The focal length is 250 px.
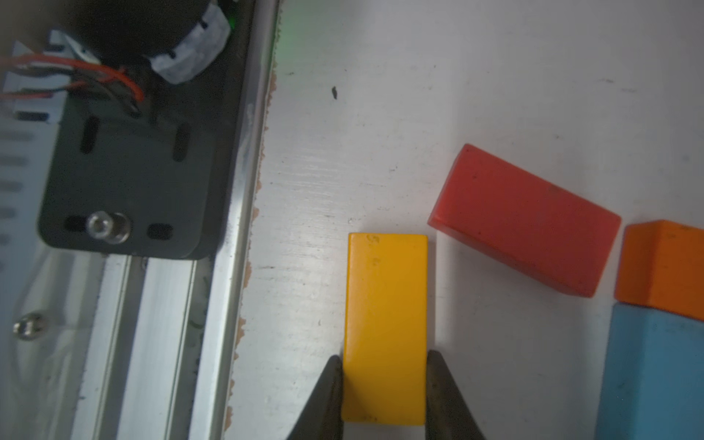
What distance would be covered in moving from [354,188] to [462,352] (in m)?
0.074

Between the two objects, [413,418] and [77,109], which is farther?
[77,109]

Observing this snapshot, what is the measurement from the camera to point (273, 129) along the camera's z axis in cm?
11.0

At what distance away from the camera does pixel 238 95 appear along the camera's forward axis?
0.111 meters

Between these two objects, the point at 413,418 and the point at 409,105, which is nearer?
the point at 413,418

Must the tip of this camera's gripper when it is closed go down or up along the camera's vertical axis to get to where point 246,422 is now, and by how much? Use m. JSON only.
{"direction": "down", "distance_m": 0.019}

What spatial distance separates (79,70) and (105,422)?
5.10 inches

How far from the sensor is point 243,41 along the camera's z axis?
0.368 ft

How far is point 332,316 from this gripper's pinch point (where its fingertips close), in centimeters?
2.6

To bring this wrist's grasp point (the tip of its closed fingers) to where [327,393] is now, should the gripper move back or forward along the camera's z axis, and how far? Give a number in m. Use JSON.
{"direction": "back", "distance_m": 0.021}

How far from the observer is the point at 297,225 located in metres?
0.104

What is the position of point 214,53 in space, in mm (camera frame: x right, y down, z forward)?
(-65, -70, 105)

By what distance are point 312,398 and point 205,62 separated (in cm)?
12.9

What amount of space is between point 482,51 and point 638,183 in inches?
3.27

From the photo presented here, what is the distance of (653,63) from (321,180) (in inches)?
6.01

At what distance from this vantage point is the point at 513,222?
87 mm

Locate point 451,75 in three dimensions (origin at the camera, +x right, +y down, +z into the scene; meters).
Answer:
(0.038, -0.064, 0.111)

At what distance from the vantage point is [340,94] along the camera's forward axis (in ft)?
0.366

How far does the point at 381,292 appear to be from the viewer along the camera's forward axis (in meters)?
0.085

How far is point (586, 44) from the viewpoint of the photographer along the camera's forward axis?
0.110 meters

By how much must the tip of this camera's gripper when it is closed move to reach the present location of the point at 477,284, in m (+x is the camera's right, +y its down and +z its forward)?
(0.039, -0.030, 0.003)

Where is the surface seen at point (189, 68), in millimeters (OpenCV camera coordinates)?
(-74, -62, 102)

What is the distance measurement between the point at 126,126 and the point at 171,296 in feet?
0.230

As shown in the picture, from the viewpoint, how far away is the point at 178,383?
9.7 centimetres
